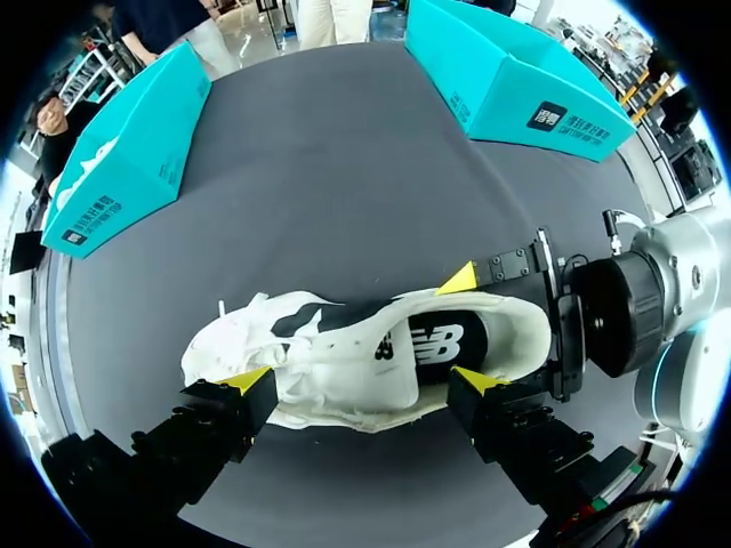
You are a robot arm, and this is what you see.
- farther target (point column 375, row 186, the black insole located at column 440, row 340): point column 375, row 186
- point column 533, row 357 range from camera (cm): 10.9
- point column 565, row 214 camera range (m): 0.240
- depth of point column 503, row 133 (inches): 9.4
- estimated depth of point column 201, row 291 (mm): 226
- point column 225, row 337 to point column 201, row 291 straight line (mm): 108
